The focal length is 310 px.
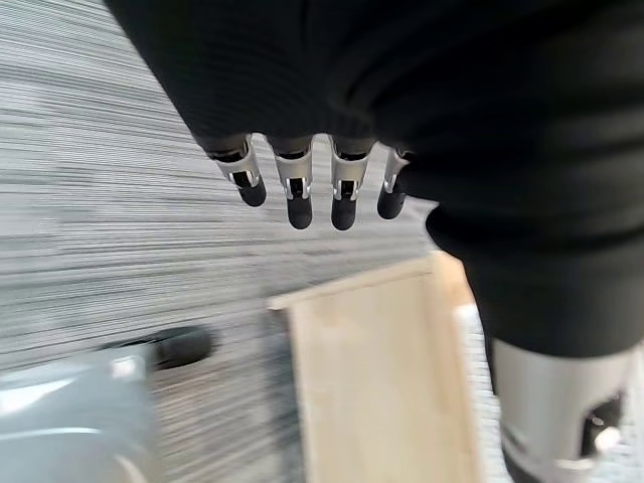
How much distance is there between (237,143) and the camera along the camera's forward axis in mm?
106

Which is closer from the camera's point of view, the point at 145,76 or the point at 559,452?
the point at 559,452

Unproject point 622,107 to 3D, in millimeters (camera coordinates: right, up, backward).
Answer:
(42, 22, -45)

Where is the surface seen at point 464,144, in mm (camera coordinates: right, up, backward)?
(25, 21, -58)

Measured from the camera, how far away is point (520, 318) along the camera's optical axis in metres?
0.066

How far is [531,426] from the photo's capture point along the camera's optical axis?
0.071 meters

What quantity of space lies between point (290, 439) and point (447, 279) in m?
0.448

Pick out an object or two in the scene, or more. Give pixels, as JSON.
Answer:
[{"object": "wooden stand", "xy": [372, 372]}]

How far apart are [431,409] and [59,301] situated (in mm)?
511

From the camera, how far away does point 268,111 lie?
0.255 ft

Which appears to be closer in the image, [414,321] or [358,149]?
[358,149]

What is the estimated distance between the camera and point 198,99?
0.251 ft

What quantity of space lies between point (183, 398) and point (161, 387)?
0.039 meters

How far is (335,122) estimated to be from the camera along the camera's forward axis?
0.081 meters

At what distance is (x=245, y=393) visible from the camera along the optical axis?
1.823ft

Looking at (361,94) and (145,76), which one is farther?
(145,76)

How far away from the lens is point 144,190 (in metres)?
0.524

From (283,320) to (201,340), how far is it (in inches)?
6.35
